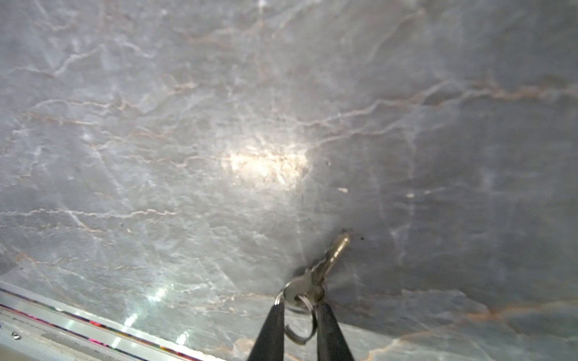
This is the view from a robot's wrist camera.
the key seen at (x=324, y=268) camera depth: 3 inches
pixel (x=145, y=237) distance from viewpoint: 5 inches
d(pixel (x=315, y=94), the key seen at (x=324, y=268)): 2 inches
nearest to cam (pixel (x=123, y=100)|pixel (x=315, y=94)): pixel (x=315, y=94)
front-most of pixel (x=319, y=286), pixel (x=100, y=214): pixel (x=319, y=286)
